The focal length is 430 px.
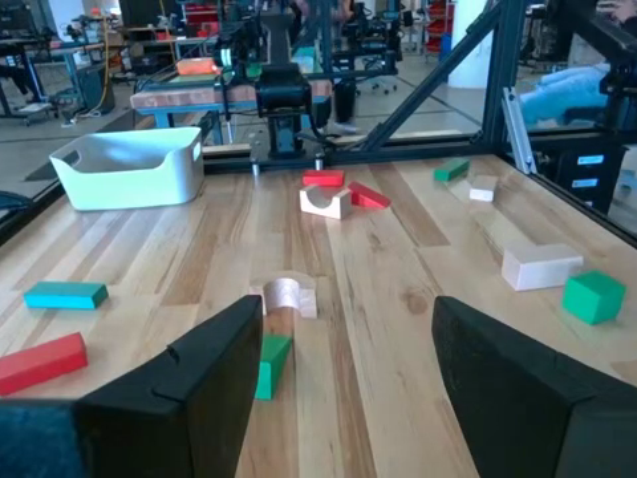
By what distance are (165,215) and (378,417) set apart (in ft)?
1.408

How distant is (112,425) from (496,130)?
803mm

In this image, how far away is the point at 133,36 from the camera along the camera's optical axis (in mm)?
4075

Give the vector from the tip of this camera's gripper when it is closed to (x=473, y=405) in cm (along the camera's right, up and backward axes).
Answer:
(2.2, -1.3, 2.4)

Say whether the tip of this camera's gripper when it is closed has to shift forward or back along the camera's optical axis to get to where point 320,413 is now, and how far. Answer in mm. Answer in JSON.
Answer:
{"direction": "forward", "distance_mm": 178}

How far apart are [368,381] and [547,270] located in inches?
8.08

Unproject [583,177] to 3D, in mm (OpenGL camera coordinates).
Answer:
(489, 114, -791)

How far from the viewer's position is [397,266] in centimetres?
44.6

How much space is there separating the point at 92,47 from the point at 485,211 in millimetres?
4509

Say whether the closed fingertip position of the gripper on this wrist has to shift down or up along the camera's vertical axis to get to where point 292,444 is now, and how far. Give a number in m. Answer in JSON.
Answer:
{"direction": "down", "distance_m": 0.109}

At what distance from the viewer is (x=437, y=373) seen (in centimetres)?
31.4

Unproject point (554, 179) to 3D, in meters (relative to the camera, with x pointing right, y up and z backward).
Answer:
(0.432, 0.108, -0.786)

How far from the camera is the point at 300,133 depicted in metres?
0.747

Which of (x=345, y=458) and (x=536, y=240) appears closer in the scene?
(x=345, y=458)

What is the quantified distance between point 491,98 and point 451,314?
0.729 meters

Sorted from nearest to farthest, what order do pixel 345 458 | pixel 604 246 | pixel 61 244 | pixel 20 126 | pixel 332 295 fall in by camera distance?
pixel 345 458, pixel 332 295, pixel 604 246, pixel 61 244, pixel 20 126

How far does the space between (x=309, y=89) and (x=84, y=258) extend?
39.5cm

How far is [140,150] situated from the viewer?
717 millimetres

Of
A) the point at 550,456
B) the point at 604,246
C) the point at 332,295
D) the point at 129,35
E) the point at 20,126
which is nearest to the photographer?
the point at 550,456

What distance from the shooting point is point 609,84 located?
73.9 centimetres

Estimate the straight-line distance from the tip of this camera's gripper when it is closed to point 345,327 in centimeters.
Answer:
26.2

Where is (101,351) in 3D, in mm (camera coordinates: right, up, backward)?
(-180, -93, -353)

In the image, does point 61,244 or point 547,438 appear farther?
point 61,244

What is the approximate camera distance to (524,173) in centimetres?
67.0

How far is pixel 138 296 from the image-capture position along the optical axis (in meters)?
0.423

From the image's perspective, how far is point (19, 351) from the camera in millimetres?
358
